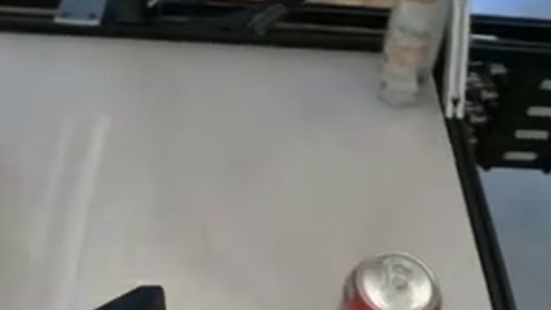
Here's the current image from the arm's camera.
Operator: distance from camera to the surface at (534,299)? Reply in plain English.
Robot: 1475 mm or so.
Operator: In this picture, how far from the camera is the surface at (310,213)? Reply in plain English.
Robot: 582 mm from the camera.
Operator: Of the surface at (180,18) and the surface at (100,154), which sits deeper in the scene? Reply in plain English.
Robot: Looks like the surface at (180,18).
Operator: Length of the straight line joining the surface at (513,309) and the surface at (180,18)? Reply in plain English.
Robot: It comes to 500 mm.
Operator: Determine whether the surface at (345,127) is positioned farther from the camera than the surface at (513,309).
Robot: Yes.
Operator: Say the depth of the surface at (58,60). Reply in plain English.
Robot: Roughly 711 mm from the viewpoint.
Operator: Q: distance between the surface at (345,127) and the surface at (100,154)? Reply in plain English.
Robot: I'd say 253 mm.
